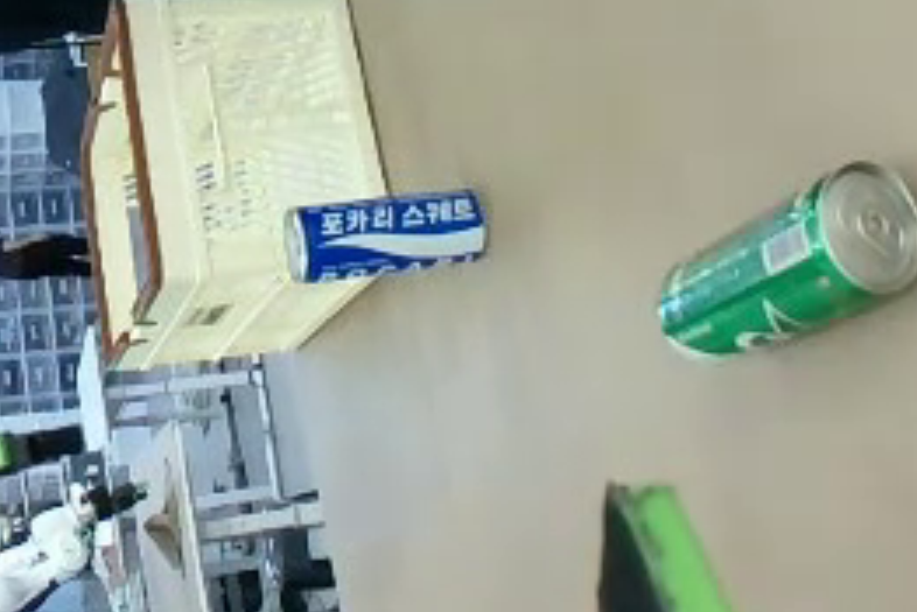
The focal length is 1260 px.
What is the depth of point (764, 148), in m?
0.55
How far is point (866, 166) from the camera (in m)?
0.46
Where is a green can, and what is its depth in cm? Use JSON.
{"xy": [792, 267], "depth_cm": 46.0}
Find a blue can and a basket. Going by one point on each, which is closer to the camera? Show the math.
Blue can: at (383, 239), depth ≈ 84.9 cm
Basket: at (236, 134), depth ≈ 103.4 cm
Compare the depths: 84.9 < 103.4
Answer: blue can
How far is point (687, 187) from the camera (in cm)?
61.7
